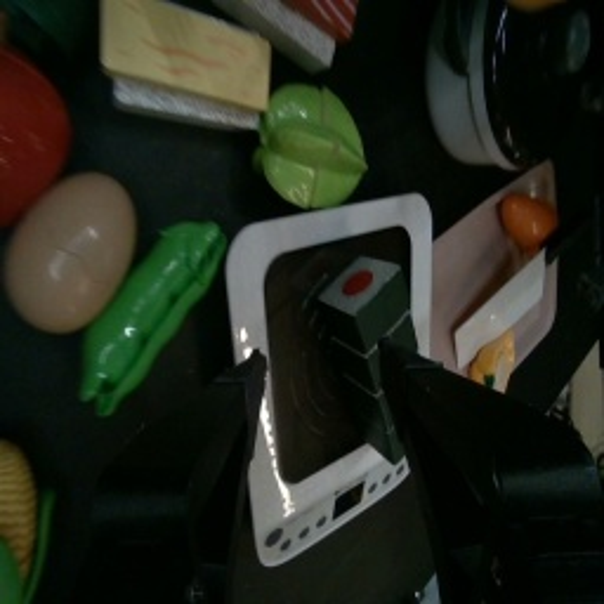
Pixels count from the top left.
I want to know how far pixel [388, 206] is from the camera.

26.6 centimetres

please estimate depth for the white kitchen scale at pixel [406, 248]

28.5 centimetres

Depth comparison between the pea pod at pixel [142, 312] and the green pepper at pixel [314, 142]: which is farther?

the green pepper

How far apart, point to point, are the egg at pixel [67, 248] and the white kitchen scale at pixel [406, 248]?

22.3 centimetres

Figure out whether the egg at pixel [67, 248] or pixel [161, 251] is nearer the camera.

the egg at pixel [67, 248]

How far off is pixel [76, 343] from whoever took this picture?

19.3 centimetres

